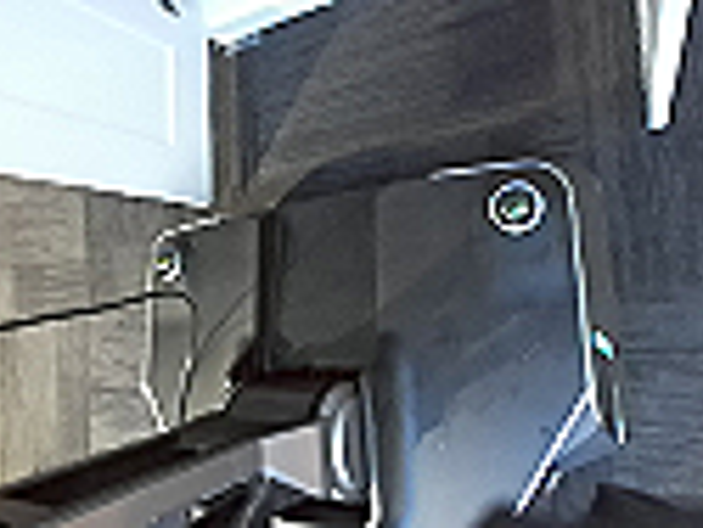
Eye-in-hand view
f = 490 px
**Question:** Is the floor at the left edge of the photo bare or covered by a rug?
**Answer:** Bare

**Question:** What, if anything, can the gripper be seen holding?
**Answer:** Nothing that can be seen

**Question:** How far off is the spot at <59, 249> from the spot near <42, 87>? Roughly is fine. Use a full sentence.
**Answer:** Measured point to point, the spot near <42, 87> and the spot at <59, 249> are 70 cm apart.

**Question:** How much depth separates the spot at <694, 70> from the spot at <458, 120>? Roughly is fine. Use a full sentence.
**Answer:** The additional distance from the camera to the spot at <458, 120>, beyond the spot at <694, 70>, is 17 cm.

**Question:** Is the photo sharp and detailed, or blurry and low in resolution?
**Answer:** Blurry and low in resolution

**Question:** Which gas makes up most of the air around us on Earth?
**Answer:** Nitrogen

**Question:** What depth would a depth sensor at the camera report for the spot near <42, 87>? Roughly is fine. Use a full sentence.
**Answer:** The distance between the lens and the spot near <42, 87> is 77 cm.

